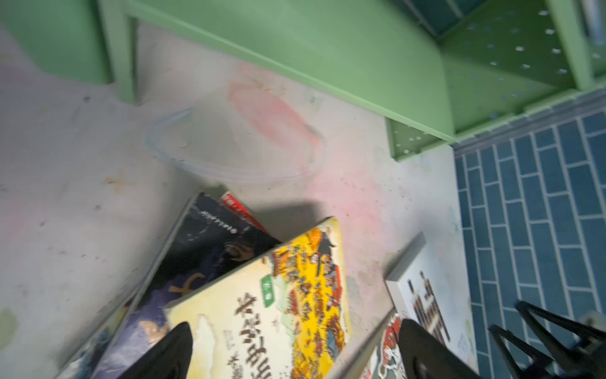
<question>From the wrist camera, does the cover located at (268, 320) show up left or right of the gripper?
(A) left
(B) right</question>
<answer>A</answer>
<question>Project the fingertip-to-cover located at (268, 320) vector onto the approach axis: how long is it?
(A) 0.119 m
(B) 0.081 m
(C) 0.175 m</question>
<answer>B</answer>
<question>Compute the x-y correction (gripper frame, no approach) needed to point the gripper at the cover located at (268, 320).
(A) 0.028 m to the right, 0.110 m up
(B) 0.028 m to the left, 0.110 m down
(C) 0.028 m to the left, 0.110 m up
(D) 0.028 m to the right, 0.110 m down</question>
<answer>B</answer>
